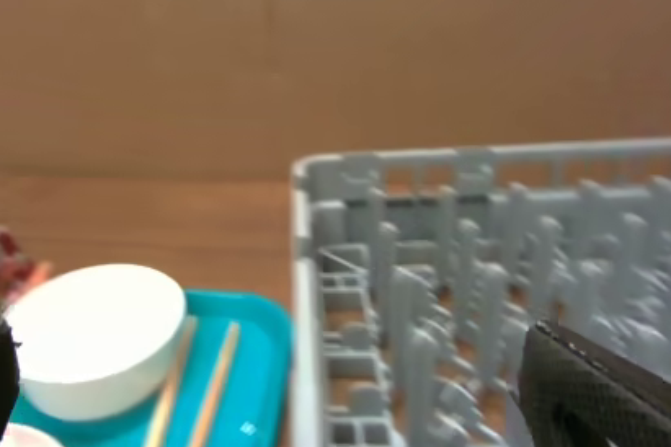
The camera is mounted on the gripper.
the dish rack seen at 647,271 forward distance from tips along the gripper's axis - 27.3 cm
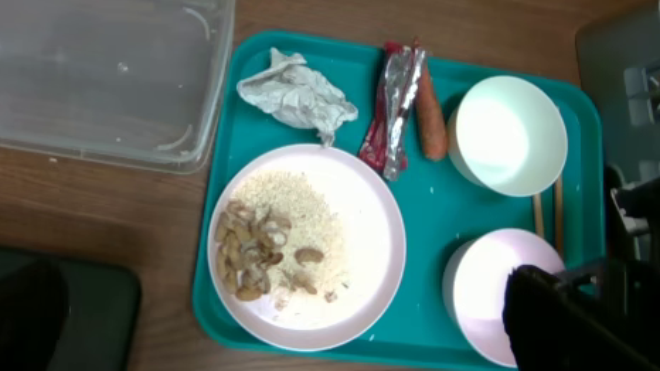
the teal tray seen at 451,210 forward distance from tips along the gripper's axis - 31.3 cm
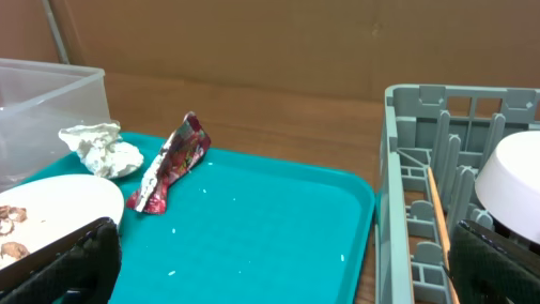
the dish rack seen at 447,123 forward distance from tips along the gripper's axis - 27.8 cm
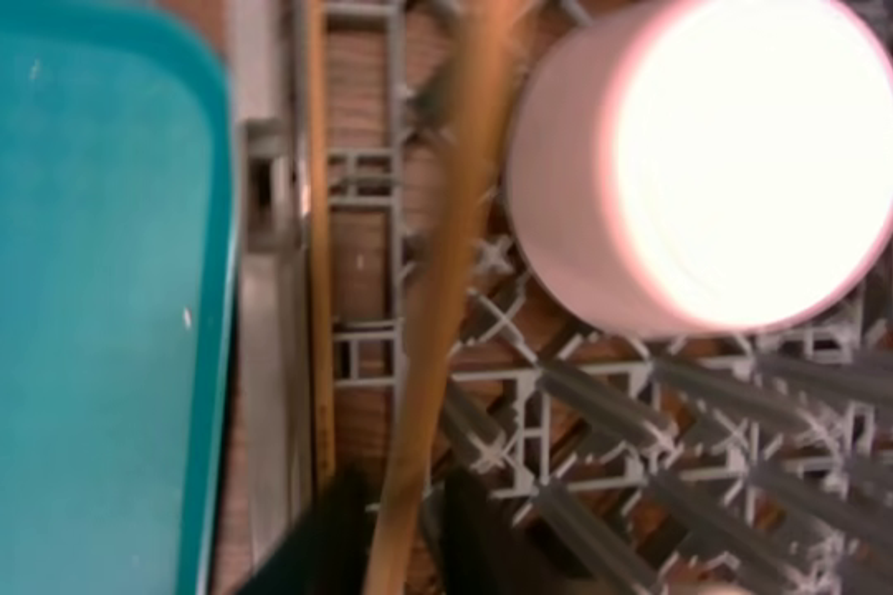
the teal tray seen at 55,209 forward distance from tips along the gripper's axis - 12.5 cm
